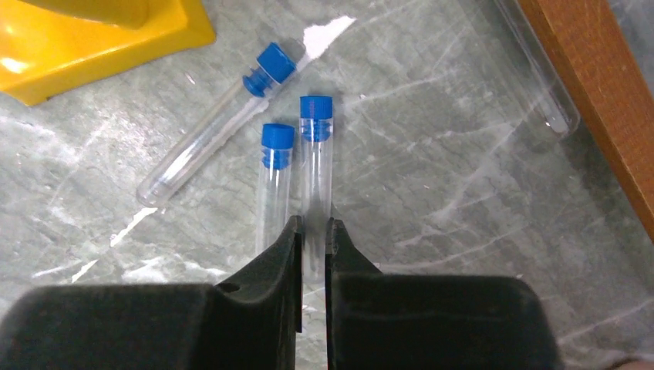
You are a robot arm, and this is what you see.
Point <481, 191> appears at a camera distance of 15.3 centimeters.
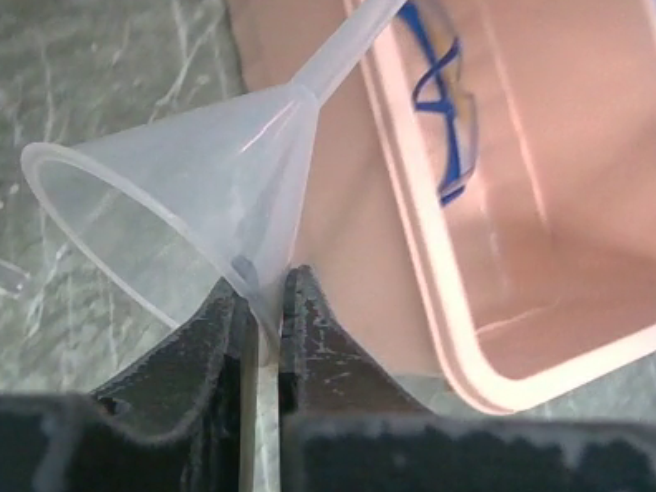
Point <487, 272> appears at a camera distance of 47.9 centimeters.
